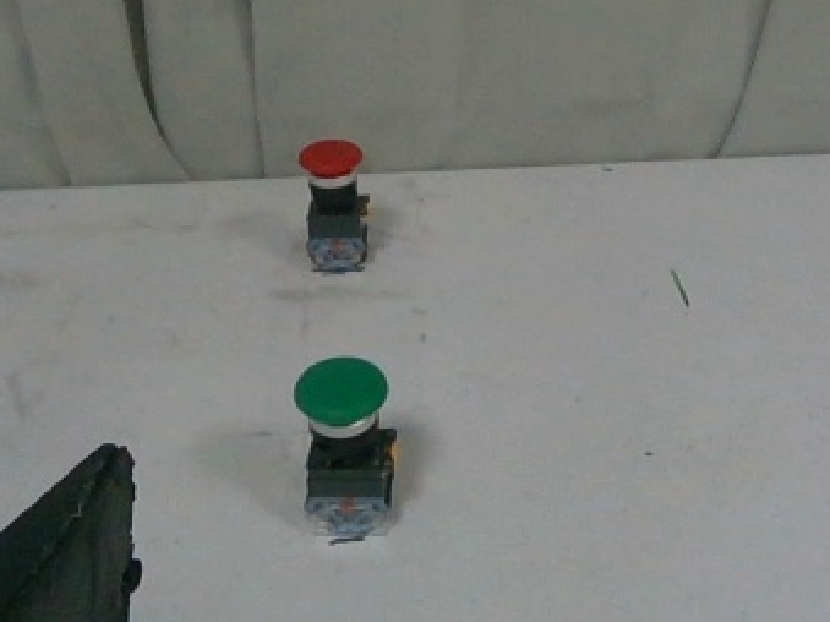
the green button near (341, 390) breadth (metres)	0.037
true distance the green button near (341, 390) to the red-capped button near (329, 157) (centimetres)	21.4
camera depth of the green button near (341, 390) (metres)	0.394
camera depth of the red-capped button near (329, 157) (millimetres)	578
